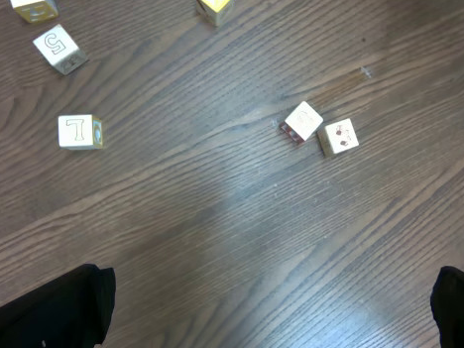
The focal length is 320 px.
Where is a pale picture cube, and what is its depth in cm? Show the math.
Location: (79, 128)
Endpoints: (80, 115), (80, 149)
Size in the image = 149 − 115 = 34 px
True size ≈ 3.2 cm
Depth = focal length × true size / size in the image = 320 × 3.2 / 34 = 30.1 cm
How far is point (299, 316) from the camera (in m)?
0.351
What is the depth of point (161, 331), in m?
0.331
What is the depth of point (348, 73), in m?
0.374
